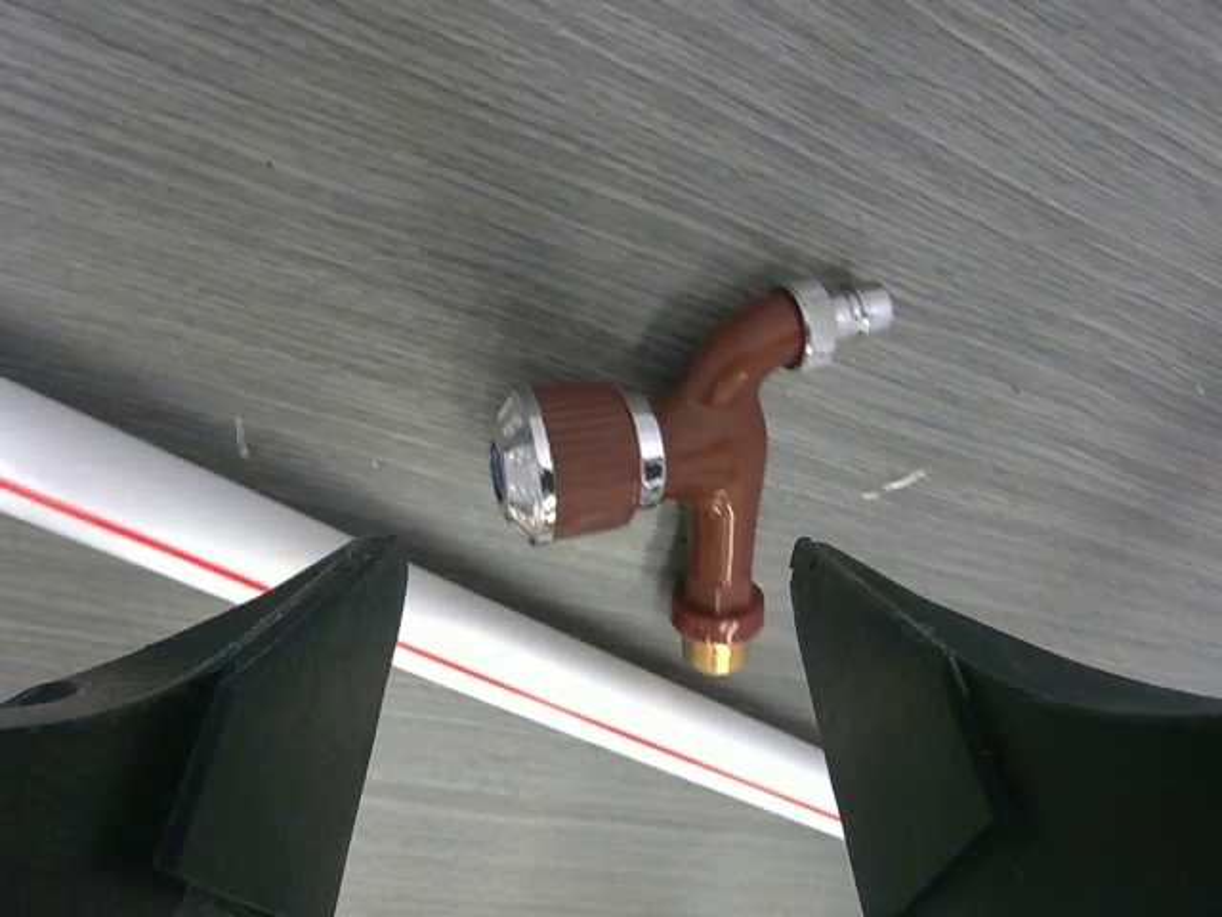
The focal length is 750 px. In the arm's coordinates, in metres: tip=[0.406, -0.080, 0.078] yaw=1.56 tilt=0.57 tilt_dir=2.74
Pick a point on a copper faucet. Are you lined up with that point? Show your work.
Copper faucet: at (587, 453)
Spot straight below the gripper: (571, 506)
Gap right in the picture ≈ 0.004 m
Gap up in the picture ≈ 0.012 m
Picture right, in the arm's axes = (cos(yaw), sin(yaw)) = (cos(1.56), sin(1.56)) = (0.011, 1.000)
Picture up, in the arm's axes = (-sin(yaw), cos(yaw)) = (-1.000, 0.011)
Move = gap right × picture right + gap up × picture up = 0.004 × (0.011, 1.000) + 0.012 × (-1.000, 0.011) = (-0.012, 0.004) m
New position = tip + move = (0.406, -0.080) + (-0.012, 0.004) = (0.394, -0.076) m
Distance to move = √((-0.012)² + 0.004²) = 0.013 m
Lined up (within 0.02 m)? 0.013 < 0.02, so yes
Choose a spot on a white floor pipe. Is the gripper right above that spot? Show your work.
White floor pipe: at (79, 478)
Spot straight below the gripper: (571, 506)
Gap right in the picture ≈ -0.101 m
Gap up in the picture ≈ 0.012 m
Picture right, in the arm's axes = (cos(yaw), sin(yaw)) = (cos(1.56), sin(1.56)) = (0.011, 1.000)
Picture up, in the arm's axes = (-sin(yaw), cos(yaw)) = (-1.000, 0.011)
Move = gap right × picture right + gap up × picture up = -0.101 × (0.011, 1.000) + 0.012 × (-1.000, 0.011) = (-0.013, -0.101) m
New position = tip + move = (0.406, -0.080) + (-0.013, -0.101) = (0.393, -0.181) m
Distance to move = √((-0.013)² + (-0.101)²) = 0.102 m
Lined up (within 0.02 m)? 0.102 ≥ 0.02, so no
